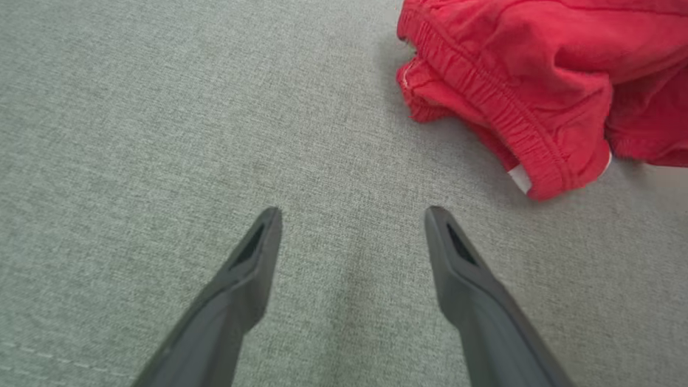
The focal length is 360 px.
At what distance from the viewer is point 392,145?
0.186 meters

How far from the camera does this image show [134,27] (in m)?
0.189

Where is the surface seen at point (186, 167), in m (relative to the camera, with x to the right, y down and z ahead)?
(-0.066, -0.011, 0.149)

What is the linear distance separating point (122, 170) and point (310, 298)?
9.0 centimetres

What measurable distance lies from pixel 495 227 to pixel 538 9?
0.100 metres

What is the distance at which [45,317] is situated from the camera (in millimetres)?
111

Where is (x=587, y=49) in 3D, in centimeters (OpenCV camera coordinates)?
(10.6, -6.3, 15.1)

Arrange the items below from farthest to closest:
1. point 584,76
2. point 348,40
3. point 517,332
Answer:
point 348,40
point 584,76
point 517,332

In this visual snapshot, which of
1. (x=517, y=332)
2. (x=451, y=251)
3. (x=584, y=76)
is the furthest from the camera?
(x=584, y=76)

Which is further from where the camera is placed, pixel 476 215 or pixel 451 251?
pixel 476 215

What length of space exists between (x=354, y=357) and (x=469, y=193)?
101 mm

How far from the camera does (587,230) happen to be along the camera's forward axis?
19.2cm

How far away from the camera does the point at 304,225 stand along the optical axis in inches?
5.88

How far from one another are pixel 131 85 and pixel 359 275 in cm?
13.6

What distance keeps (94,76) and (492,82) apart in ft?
0.613

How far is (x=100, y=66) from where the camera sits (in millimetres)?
167

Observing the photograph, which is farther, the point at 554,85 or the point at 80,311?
the point at 554,85

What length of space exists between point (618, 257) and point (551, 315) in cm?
6.7

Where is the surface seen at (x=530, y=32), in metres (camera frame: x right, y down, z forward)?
(0.080, -0.069, 0.151)

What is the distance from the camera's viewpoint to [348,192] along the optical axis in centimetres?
16.3

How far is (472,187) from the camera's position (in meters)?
0.185

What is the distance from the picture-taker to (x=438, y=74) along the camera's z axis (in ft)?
0.614

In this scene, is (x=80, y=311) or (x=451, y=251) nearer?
(x=451, y=251)
